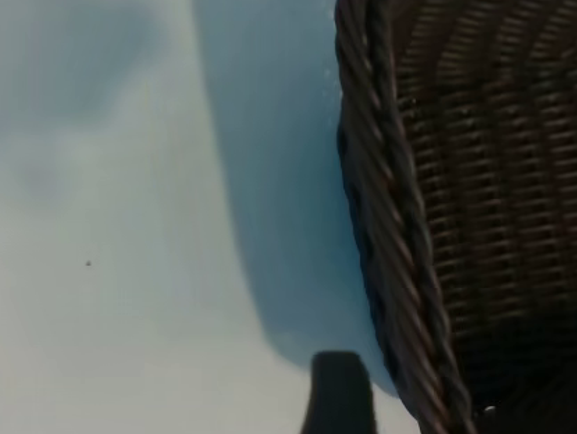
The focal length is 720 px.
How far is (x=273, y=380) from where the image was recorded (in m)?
0.25

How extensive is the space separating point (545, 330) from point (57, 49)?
0.654 ft

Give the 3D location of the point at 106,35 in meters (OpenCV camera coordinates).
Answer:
(-0.063, -0.062, 0.241)

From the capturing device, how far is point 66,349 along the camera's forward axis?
231mm

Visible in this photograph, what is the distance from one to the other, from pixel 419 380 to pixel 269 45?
0.13 meters

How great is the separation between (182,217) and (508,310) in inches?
4.79

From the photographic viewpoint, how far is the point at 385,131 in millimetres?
184

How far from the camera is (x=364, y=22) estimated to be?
7.11 inches

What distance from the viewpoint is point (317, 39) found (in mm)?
264

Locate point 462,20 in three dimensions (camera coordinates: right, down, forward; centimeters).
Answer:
(5.6, -6.3, 23.1)

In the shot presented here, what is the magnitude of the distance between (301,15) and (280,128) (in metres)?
0.04

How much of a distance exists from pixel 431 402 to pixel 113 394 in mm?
102

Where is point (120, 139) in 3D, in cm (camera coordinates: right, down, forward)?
(-5.7, -2.6, 24.0)

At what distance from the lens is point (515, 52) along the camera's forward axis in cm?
26.0

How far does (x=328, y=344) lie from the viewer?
257 millimetres

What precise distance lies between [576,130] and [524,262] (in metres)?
0.06

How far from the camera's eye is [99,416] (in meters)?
0.23

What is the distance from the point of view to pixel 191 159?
0.810ft
